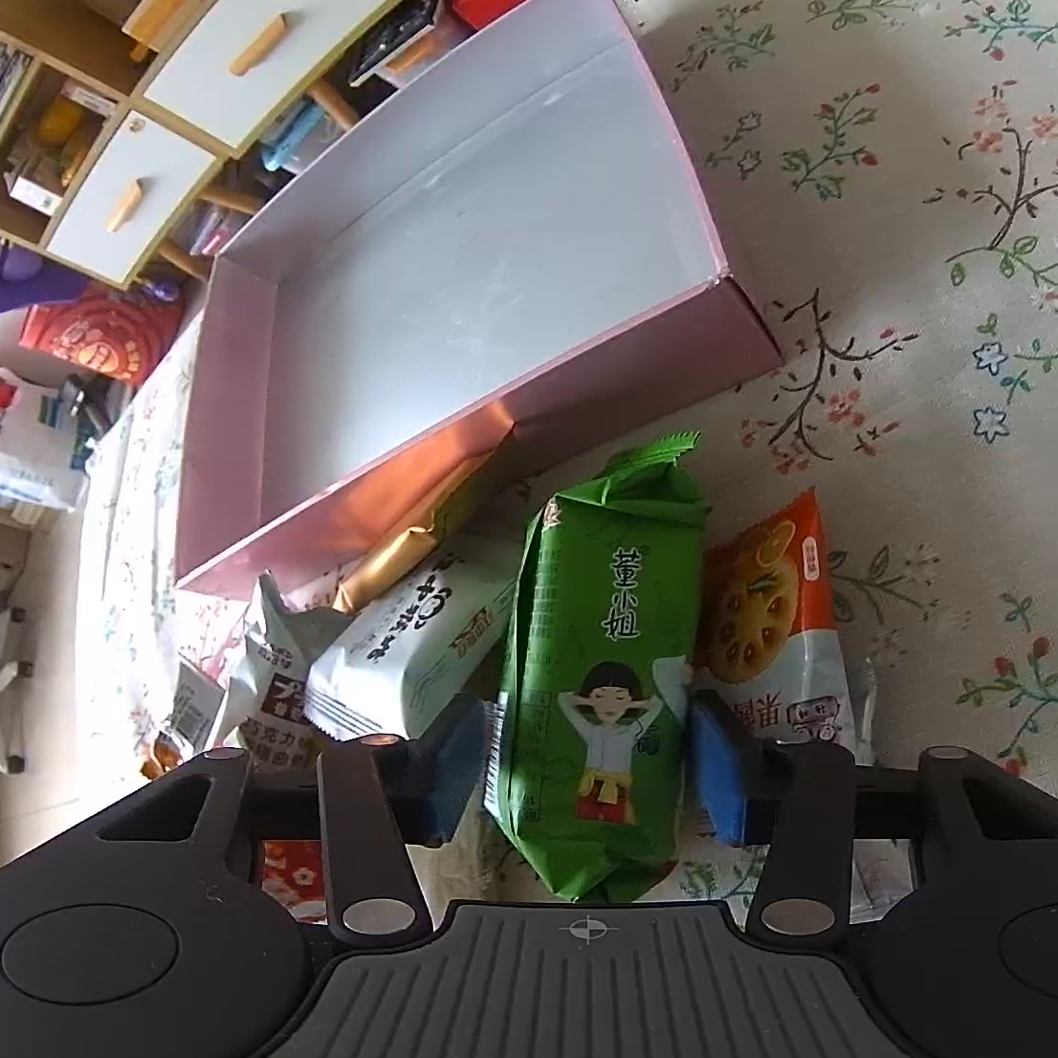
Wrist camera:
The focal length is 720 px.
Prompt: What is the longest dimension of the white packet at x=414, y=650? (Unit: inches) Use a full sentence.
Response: Along its longest axis, the white packet at x=414, y=650 measures 3.1 inches.

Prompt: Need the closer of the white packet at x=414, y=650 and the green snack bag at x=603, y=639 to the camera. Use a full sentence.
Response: The nearer to the camera, of the white packet at x=414, y=650 and the green snack bag at x=603, y=639, is the green snack bag.

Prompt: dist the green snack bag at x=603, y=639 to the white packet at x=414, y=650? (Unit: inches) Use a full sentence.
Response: Taking depth into account, the green snack bag at x=603, y=639 and the white packet at x=414, y=650 are 2.3 inches apart.

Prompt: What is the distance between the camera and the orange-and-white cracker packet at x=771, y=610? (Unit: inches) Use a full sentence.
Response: The distance between the camera and the orange-and-white cracker packet at x=771, y=610 comes out to 6.3 inches.

